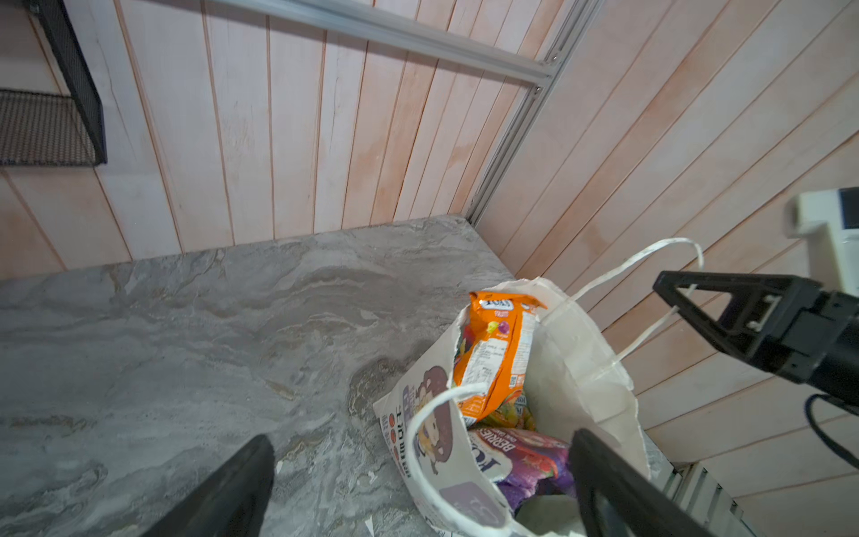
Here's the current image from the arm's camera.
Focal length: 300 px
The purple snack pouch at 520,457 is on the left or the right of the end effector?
For the purple snack pouch at 520,457, it's right.

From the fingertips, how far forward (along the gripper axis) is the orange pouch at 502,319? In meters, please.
That'd be 0.185 meters.

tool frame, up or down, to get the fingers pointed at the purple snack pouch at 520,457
It's down in the gripper's frame.

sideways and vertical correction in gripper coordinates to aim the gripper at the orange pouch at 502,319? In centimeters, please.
The gripper should go 8.0 centimeters right and 8.4 centimeters down.

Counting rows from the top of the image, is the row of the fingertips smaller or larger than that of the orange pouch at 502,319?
The row number is larger for the fingertips.

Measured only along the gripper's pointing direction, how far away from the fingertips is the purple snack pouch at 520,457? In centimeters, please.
9.7 centimeters.

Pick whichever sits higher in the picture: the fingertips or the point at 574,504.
In the picture, the fingertips appear higher than the point at 574,504.

